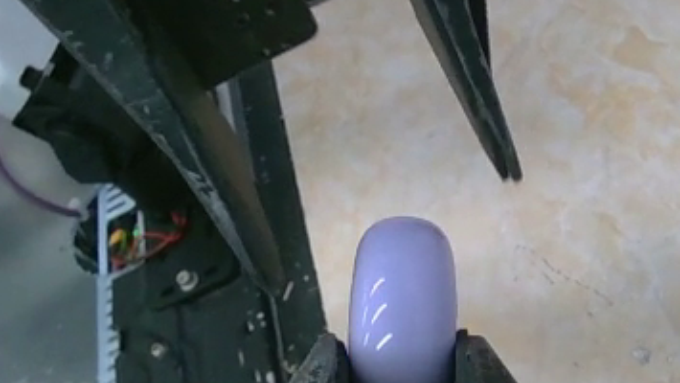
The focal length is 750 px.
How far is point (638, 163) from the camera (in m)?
0.434
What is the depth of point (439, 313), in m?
0.136
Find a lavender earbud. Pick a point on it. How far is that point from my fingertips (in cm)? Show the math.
Where the fingertips would meet: at (413, 351), depth ≈ 14.9 cm
Lavender earbud: at (405, 295), depth ≈ 13.5 cm
Forward = object depth − fingertip depth = 13.5 − 14.9 = -1.4 cm
Right of the fingertips ≈ -0.1 cm
Down from the fingertips ≈ -1.2 cm
Total distance = √(forward² + right² + down²) = √((-1.4)² + (-0.1)² + (-1.2)²) = 1.8 cm
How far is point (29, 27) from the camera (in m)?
0.417
